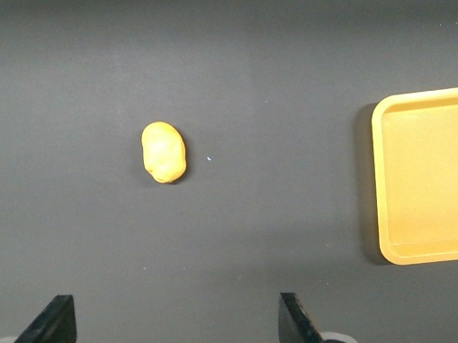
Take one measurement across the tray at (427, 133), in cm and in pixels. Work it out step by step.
Physical size ≈ 26.1 cm
Edge pixels: (427, 92), (437, 260)
Size in pixels = sqrt((437 - 427)^2 + (260 - 92)^2) = 168 px
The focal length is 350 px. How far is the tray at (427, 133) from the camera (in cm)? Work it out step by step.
Depth = focal length * physical size / size in pixels = 350 * 26.1 / 168 = 54.4 cm
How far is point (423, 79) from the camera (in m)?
0.54
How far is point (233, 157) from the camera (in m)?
0.57
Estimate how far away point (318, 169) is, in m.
0.56
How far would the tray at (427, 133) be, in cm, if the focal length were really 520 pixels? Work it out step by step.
Depth = focal length * physical size / size in pixels = 520 * 26.1 / 168 = 80.8 cm
